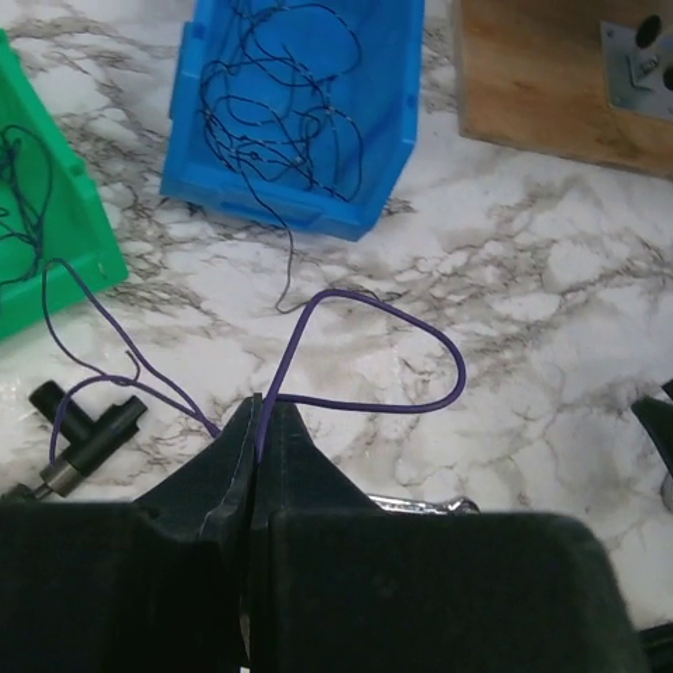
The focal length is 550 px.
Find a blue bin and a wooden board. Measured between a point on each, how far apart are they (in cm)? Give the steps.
Blue bin: at (295, 111), depth ≈ 44.8 cm
Wooden board: at (532, 70), depth ≈ 53.2 cm
Offset across the image ≈ 24.4 cm
Depth offset = 53.2 − 44.8 = 8.4 cm
Total distance = √(offset across the image² + depth offset²) = √(24.4² + 8.4²) = 25.8 cm
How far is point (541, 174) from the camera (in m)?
0.529
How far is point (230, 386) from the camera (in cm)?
40.1
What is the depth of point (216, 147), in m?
0.411
